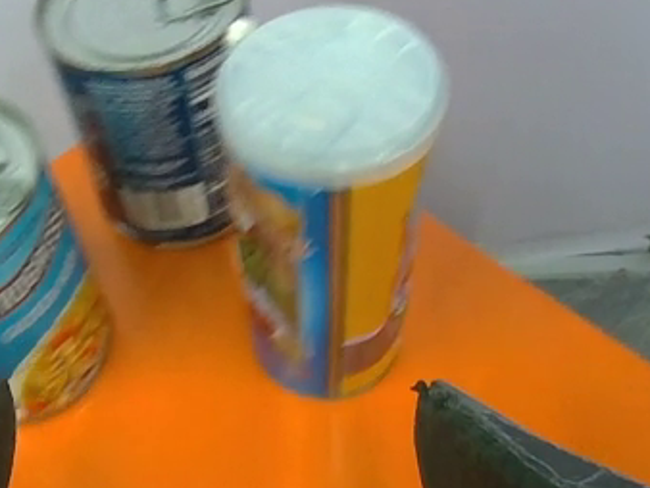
If I'm looking through this camera, how far away is pixel <495, 471> in inches? No need to be exact. Just the number.
4
Pixel <495, 471> and pixel <454, 292>: distance in inches? No need to be exact. Just the number.
10
Is pixel <454, 292> less than 25 in from the camera? Reply YES or NO.
YES
